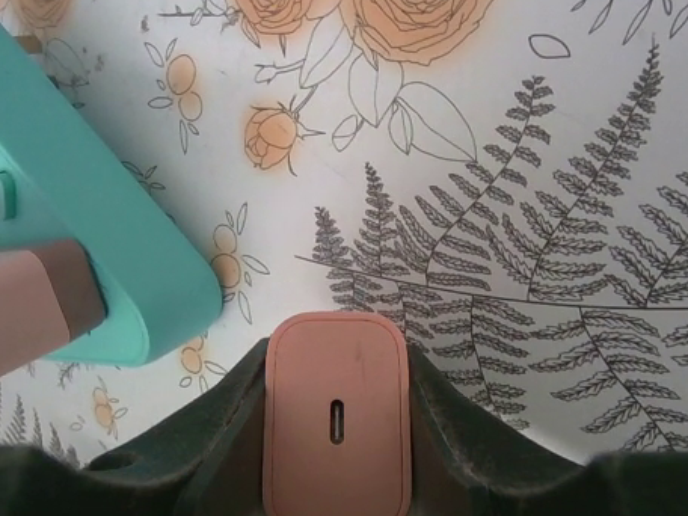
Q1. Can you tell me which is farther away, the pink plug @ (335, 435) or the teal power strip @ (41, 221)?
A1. teal power strip

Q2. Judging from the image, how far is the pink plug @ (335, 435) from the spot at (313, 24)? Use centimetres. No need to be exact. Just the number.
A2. 10

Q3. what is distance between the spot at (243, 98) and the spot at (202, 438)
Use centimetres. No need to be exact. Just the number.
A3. 11

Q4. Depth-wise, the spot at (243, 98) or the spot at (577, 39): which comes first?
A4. spot at (577, 39)

